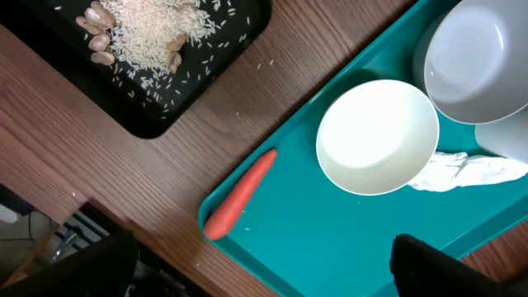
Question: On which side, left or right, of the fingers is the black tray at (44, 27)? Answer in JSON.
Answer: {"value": "left"}

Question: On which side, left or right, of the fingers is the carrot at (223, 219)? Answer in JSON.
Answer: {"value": "left"}

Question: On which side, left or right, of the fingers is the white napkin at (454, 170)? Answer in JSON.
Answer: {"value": "right"}

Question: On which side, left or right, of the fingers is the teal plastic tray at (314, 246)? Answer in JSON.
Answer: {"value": "right"}

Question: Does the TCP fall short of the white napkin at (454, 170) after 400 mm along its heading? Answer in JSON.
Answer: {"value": false}

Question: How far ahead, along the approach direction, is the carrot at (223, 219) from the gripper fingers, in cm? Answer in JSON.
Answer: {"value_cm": 17.6}

